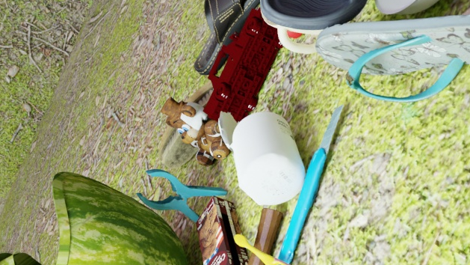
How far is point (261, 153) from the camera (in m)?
0.80
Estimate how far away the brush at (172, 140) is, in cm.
110.0
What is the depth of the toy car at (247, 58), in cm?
99.1
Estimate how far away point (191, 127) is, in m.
0.99
